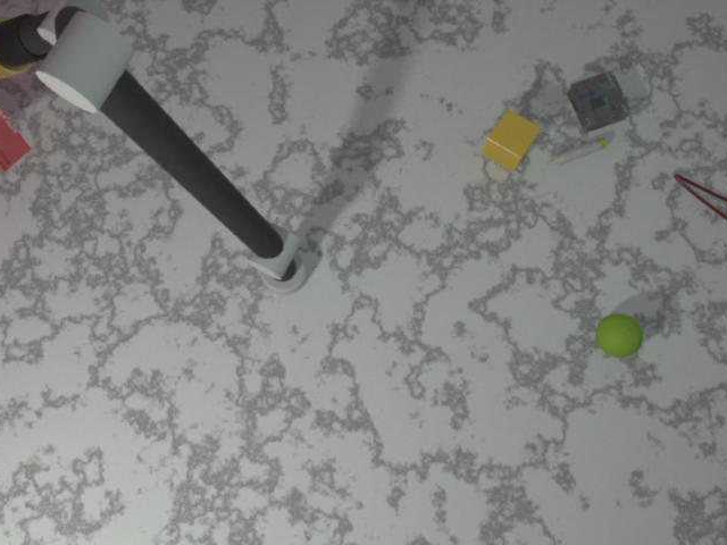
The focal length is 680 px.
**Question:** So how far away from us is the marker at (579, 151) in this picture (inches)? Digits only.
**Answer:** 42.4

**Question:** Work out how far the box at (599, 101) is from the camera's viewpoint. (in inches) Digits only.
**Answer:** 42.6

**Question:** What depth does the camera see the block at (510, 140) at (inches)? Digits only.
**Answer:** 40.8

**Question:** What's the camera's distance to the surface at (85, 265) (inches)? Digits only.
**Answer:** 41.4

**Question:** Estimate how far from the lens the surface at (612, 115) is. (in inches) Digits only.
**Answer:** 42.4

**Question:** Would the surface at (520, 218) be more than 20 inches from the camera in this shot? Answer yes or no.
**Answer:** Yes

**Question:** Compute the depth of the surface at (573, 87) in camera coordinates. (in inches) Digits only.
**Answer:** 42.8

